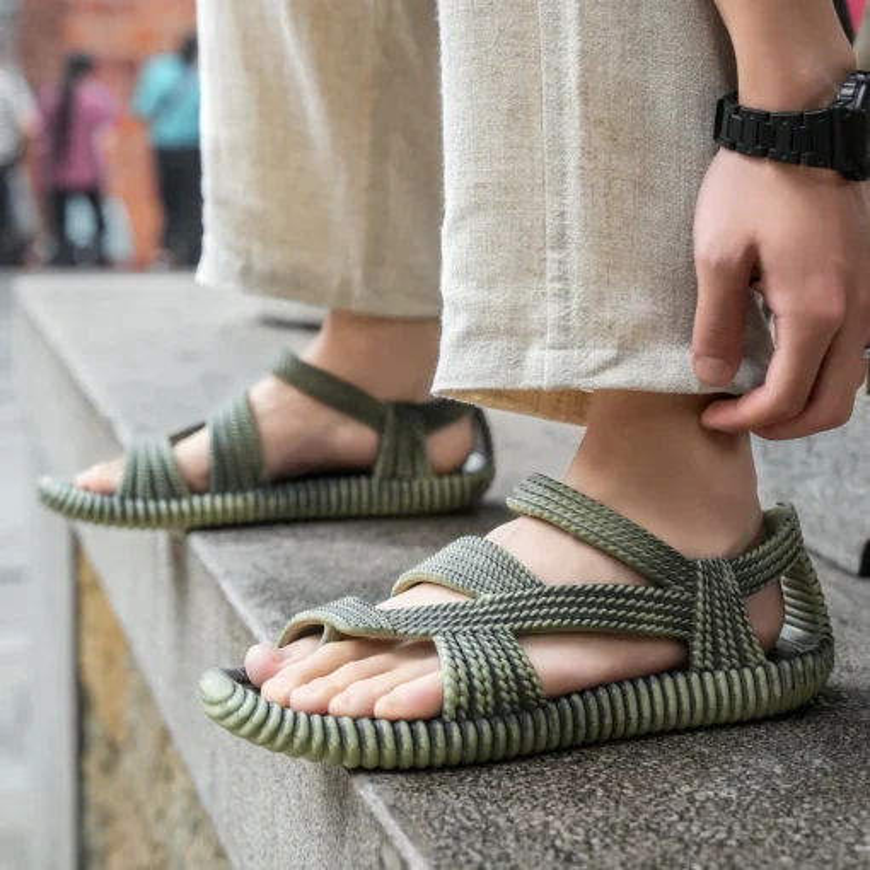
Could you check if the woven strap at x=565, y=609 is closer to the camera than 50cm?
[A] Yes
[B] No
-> B
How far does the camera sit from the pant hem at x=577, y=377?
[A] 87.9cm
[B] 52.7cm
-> A
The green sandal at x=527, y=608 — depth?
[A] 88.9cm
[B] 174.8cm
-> A
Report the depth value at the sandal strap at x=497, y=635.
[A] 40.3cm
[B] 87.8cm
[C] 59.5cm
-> B
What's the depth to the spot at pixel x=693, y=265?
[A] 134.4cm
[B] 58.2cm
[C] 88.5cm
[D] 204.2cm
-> C
